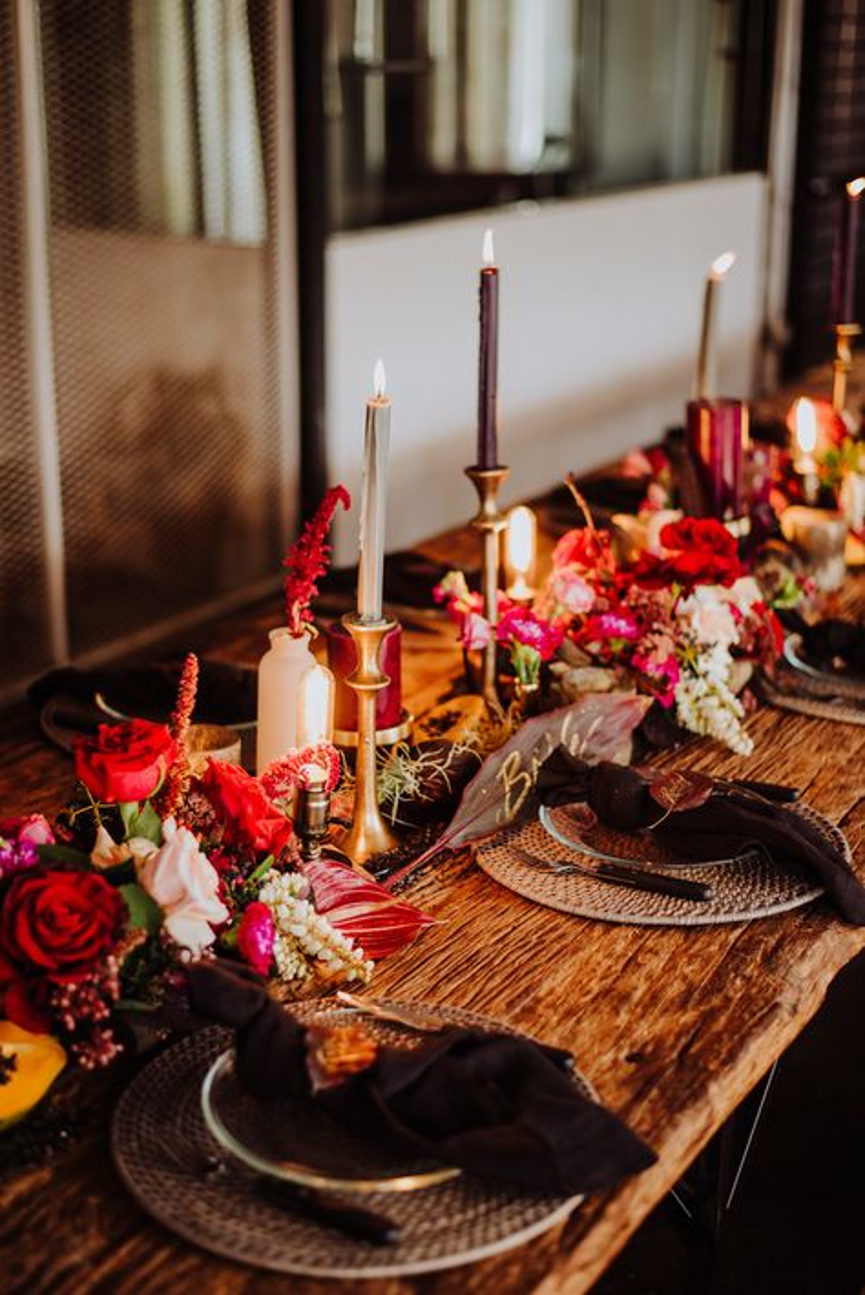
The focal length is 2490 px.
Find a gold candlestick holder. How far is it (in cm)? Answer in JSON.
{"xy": [365, 759], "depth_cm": 224.8}
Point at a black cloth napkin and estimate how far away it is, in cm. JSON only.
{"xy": [438, 1095], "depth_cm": 184.9}
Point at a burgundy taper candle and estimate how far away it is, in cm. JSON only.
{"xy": [488, 358], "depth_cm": 246.0}
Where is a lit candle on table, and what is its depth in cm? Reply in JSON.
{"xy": [375, 500], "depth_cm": 215.0}
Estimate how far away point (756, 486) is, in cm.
318.2
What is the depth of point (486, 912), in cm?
221.8
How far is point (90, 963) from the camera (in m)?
1.88
